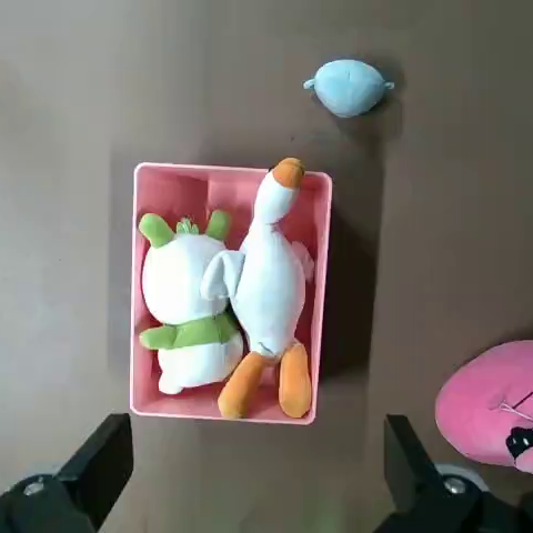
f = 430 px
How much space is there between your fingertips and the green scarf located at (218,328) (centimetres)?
40.2 cm.
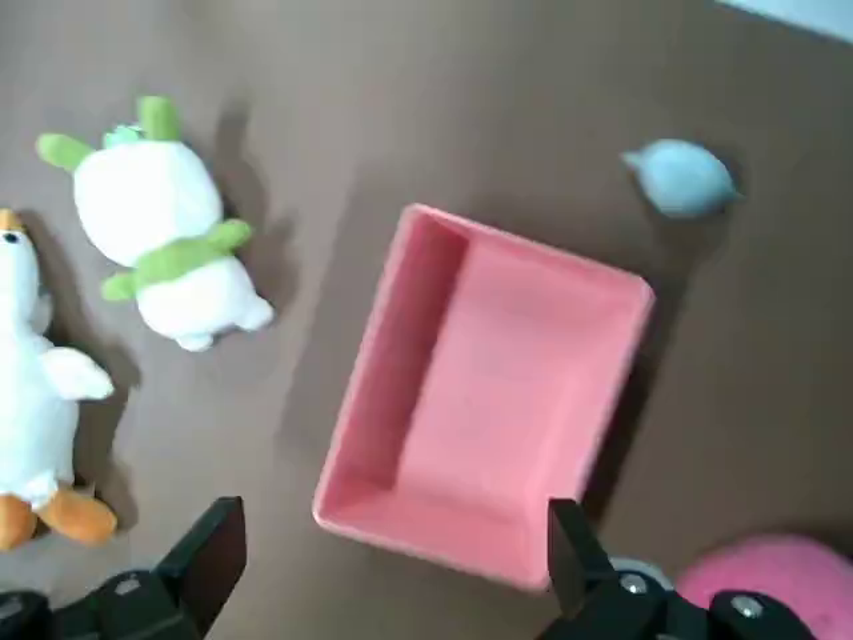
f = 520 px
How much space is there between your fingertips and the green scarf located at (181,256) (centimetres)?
42.1 cm.
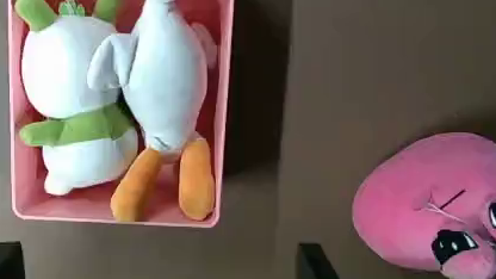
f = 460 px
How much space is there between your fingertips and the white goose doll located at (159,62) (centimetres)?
36.1 cm.
